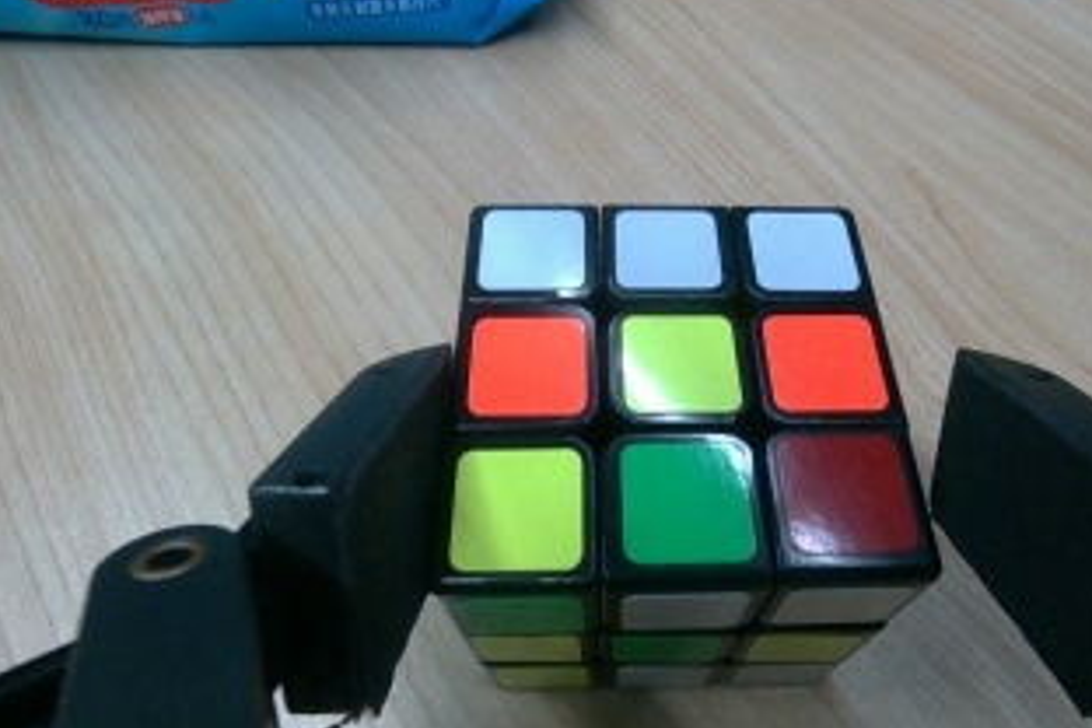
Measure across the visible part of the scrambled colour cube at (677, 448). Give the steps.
Physical span ~ 4.9 cm
Edges: (453, 448), (908, 448)
Span in the image = 908 - 453 = 455 px
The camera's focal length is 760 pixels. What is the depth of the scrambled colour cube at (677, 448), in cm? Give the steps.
Distance = focal length * physical span / span in the image = 760 * 4.9 / 455 = 8.2 cm
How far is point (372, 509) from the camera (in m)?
0.068
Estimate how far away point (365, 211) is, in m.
0.185
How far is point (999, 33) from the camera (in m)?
0.233
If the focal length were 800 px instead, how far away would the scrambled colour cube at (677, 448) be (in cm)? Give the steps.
Distance = focal length * physical span / span in the image = 800 * 4.9 / 455 = 8.6 cm
